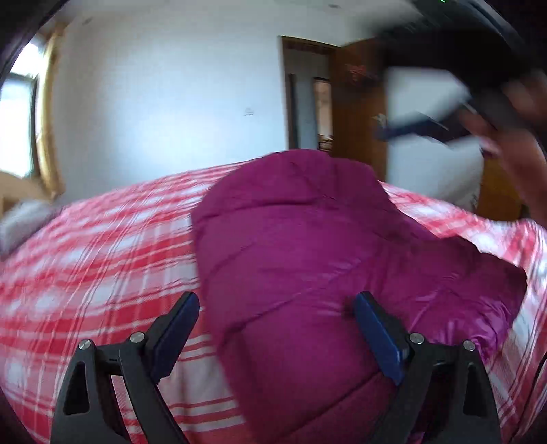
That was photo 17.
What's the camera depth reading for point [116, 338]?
About 16 cm.
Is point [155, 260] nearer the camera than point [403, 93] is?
Yes.
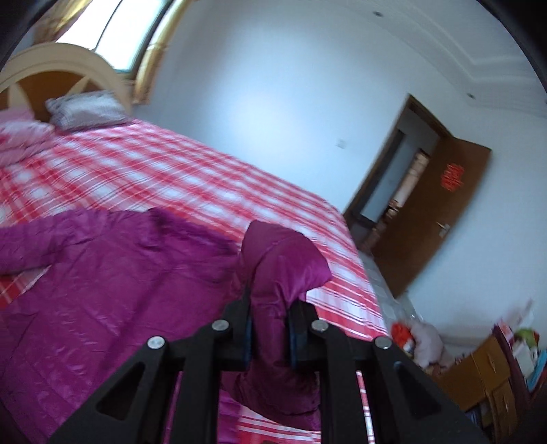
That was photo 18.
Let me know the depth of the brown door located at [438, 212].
About 170 cm.
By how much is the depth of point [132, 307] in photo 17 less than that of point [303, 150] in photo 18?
191 cm.
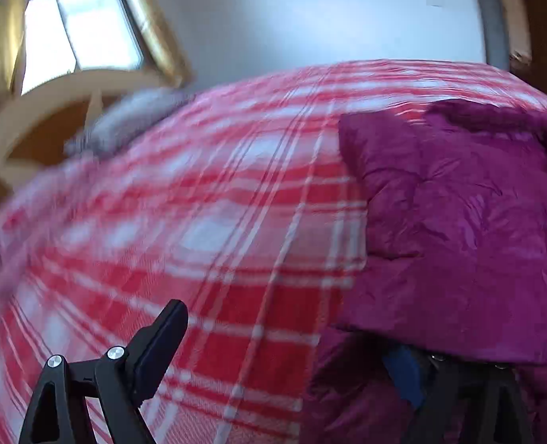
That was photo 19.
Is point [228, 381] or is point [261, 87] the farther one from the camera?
Point [261, 87].
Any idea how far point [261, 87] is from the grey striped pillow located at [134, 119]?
About 54 cm.
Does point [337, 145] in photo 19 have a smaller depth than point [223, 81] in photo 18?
Yes.
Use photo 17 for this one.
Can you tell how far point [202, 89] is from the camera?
About 170 cm.
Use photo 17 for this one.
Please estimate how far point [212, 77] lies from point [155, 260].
About 223 cm.
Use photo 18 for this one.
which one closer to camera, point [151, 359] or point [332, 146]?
Point [151, 359].
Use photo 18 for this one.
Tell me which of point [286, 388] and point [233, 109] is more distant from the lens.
Point [233, 109].
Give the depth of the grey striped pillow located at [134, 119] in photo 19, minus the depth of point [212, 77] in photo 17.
-84 cm.
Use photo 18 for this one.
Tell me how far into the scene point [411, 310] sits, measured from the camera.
About 168 cm.
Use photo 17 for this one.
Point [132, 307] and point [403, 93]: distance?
About 248 cm.
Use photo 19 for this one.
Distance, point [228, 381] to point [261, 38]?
About 221 cm.
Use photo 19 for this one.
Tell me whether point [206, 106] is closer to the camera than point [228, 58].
Yes.
